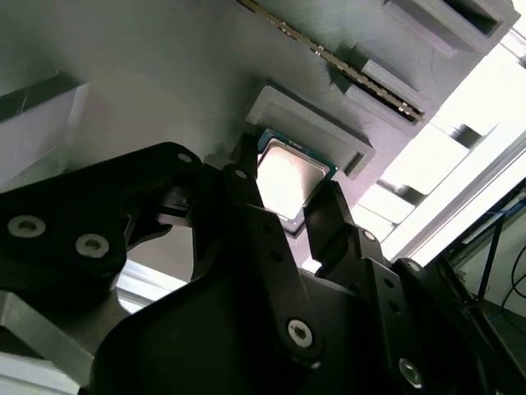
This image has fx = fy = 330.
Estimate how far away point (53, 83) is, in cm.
13.4
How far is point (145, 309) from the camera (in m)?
0.064
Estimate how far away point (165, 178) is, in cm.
9.8
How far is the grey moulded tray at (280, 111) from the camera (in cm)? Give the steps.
True size ≈ 5.8 cm
Opposite edges: (255, 100), (368, 161)
Apparent size = √((368 - 255)² + (161 - 100)²) = 128 px
Depth = focal length · true size / apparent size = 330 · 5.8 / 128 = 15.0 cm
